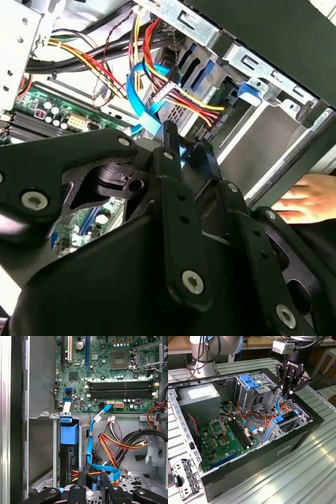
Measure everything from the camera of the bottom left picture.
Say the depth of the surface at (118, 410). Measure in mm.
approx. 333 mm
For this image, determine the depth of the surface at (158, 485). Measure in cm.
approx. 28.5 cm
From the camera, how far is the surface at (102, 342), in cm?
approx. 34.1 cm
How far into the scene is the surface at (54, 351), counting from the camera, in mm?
approx. 363 mm
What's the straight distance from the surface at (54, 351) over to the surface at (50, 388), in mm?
approx. 101 mm
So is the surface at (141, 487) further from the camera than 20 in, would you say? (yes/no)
no
